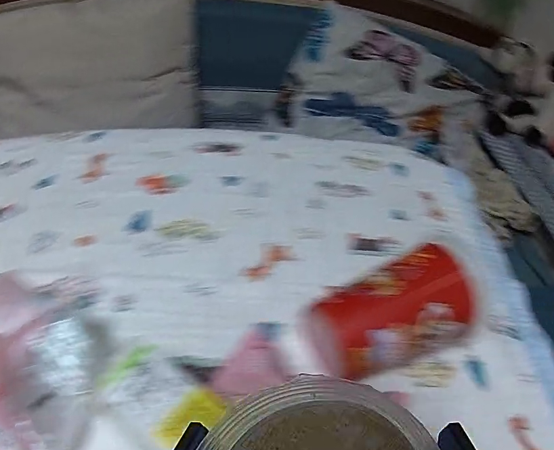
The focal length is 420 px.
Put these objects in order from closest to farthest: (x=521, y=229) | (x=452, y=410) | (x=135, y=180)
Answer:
(x=452, y=410) < (x=135, y=180) < (x=521, y=229)

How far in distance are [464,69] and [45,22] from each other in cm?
120.3

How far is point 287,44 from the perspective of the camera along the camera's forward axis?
1.102 meters

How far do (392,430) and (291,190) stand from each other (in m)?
0.352

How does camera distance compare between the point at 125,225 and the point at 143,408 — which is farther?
the point at 125,225

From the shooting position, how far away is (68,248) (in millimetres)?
328

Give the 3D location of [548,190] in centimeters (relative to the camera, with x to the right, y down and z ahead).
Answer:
(72.8, -13.4, 97.2)

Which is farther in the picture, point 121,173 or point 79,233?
point 121,173

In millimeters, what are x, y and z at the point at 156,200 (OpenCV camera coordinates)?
(-114, -27, 389)

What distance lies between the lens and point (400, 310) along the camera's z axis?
245 millimetres

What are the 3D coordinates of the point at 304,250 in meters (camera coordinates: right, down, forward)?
(0.024, 0.022, 0.364)

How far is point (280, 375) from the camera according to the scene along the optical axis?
0.223m

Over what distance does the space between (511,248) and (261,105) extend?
790 millimetres

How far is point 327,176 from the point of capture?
1.528ft

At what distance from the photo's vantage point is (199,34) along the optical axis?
1065mm

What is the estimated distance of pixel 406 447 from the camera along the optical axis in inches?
3.47

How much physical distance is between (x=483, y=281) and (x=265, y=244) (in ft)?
0.712

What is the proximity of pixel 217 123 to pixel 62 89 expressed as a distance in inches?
17.40

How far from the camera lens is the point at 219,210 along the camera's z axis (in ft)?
1.276

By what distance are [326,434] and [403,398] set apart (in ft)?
0.661

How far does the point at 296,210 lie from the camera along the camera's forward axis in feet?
1.336

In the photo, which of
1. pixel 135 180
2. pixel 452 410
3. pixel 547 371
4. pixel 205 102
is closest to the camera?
pixel 452 410

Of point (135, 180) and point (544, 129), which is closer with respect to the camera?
point (135, 180)
